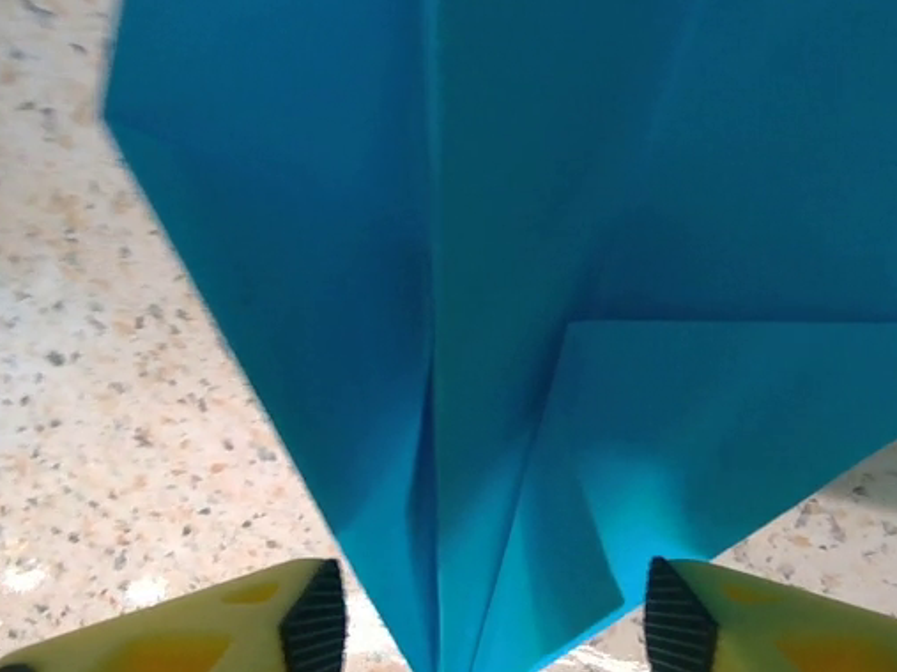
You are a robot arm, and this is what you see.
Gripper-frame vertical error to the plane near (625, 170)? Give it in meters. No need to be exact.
0.05 meters up.

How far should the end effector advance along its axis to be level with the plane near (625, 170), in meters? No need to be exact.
0.03 meters.

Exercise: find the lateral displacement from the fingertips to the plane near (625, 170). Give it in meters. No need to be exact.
0.02 meters to the right.

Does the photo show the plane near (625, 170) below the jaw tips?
No.

